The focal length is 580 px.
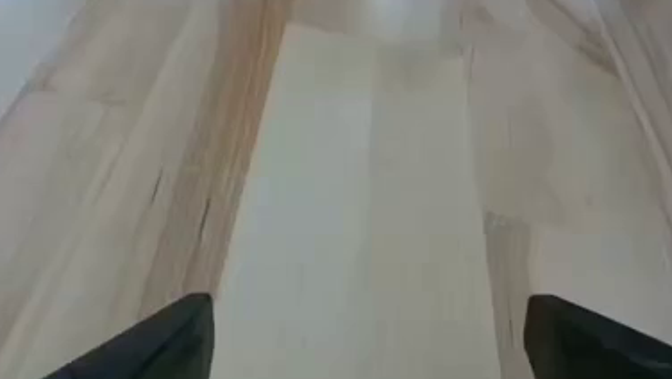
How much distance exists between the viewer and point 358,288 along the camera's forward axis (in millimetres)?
190

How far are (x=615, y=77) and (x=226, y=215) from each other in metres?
0.228

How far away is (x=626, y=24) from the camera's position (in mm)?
355

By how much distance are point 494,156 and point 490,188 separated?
0.019 m

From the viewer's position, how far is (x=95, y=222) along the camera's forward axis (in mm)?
185

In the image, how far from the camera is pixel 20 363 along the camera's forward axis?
5.94 inches

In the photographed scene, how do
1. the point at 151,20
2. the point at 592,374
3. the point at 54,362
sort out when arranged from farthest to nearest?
the point at 151,20, the point at 54,362, the point at 592,374

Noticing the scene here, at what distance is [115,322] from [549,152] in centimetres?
19.2

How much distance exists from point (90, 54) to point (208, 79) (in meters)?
0.049

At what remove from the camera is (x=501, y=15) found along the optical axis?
1.084 ft

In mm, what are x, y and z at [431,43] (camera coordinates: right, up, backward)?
(48, 73, -296)

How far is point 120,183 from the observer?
0.198 m

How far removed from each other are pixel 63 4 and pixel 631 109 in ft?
0.903

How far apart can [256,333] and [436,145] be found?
11.7 cm

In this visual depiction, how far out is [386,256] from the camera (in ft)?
0.660

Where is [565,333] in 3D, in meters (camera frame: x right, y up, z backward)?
(0.037, -0.023, -0.092)

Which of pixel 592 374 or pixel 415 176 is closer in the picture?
pixel 592 374

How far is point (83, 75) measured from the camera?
0.229m

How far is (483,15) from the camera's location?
32.6 cm

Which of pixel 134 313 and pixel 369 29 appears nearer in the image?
pixel 134 313

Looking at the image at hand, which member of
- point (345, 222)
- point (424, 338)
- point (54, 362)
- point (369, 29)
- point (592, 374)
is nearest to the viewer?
point (592, 374)

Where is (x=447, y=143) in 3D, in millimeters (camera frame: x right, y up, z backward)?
(47, 19, -248)
